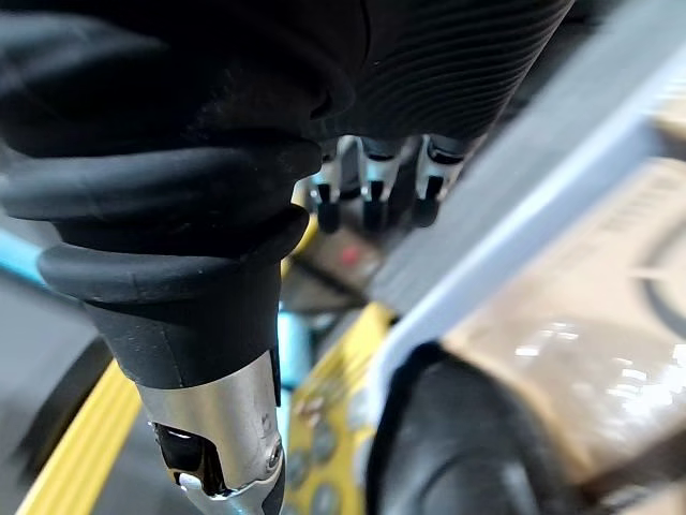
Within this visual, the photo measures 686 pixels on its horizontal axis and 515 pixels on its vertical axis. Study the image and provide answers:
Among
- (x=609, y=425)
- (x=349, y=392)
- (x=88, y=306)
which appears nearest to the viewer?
(x=88, y=306)

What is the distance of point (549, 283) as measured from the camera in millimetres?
280

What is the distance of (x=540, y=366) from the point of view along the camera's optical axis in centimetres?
25.1

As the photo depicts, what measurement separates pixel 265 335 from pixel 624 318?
0.851 ft

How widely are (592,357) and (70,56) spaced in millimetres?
294

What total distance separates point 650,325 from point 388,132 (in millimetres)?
235

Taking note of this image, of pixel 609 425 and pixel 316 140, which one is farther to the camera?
pixel 609 425

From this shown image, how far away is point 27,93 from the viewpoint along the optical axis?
0.039 metres

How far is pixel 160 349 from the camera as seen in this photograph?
0.064 m

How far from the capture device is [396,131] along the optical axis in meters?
0.090

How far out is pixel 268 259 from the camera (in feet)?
0.207

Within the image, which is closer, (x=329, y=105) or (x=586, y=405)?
(x=329, y=105)

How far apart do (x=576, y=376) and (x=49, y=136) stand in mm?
291

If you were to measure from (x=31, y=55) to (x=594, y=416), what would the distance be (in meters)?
0.289

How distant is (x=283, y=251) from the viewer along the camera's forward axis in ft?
0.217

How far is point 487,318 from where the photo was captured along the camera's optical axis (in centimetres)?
31.3

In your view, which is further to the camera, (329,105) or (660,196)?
(660,196)

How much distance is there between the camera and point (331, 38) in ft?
0.158

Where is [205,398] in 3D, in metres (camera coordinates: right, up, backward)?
(-0.029, -0.028, -0.072)

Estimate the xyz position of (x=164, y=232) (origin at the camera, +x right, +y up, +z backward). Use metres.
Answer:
(-0.028, 0.006, -0.052)

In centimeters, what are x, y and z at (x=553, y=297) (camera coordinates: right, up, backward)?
(17.9, -2.2, -27.1)

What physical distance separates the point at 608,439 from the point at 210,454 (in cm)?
23.6

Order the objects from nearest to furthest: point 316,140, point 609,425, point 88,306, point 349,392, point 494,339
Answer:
1. point 88,306
2. point 316,140
3. point 609,425
4. point 494,339
5. point 349,392
